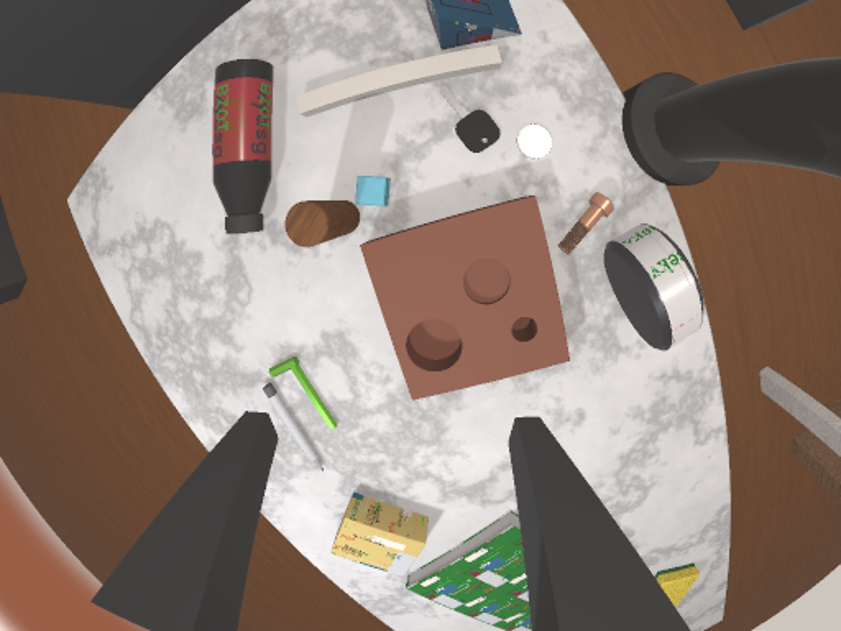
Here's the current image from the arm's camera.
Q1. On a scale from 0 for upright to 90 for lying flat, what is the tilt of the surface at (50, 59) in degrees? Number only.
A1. 0

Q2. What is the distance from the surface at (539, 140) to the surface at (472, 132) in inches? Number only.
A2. 1.9

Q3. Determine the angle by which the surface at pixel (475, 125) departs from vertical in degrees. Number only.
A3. 90

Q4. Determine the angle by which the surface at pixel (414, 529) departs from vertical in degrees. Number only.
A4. 1

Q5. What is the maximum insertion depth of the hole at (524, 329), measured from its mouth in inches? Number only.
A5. 1.0

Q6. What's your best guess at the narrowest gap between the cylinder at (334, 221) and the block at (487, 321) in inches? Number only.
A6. 0.5

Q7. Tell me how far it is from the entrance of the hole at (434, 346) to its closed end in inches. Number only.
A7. 0.9

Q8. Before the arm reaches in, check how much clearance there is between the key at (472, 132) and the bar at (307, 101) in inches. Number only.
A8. 0.2

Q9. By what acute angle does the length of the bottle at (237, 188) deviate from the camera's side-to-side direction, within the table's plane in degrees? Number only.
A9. 90

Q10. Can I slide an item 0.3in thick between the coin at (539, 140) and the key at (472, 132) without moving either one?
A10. Yes.

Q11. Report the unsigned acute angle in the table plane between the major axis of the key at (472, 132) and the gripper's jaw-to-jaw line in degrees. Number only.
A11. 53

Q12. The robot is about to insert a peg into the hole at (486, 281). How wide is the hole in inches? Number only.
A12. 1.3

